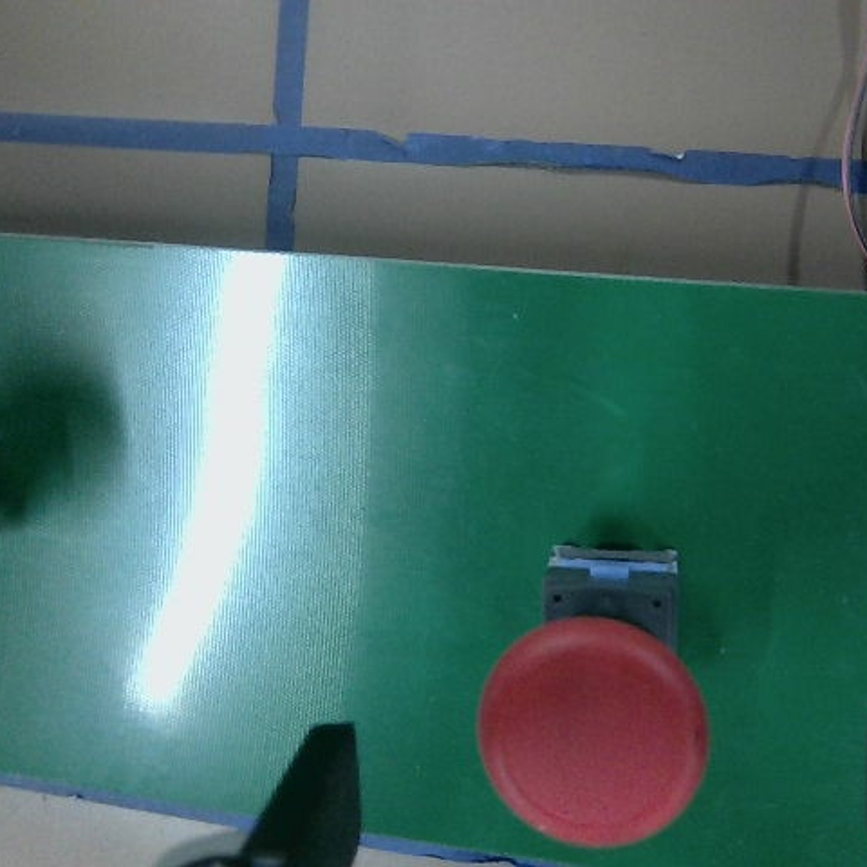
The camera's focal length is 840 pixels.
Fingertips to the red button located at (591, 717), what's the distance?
6mm
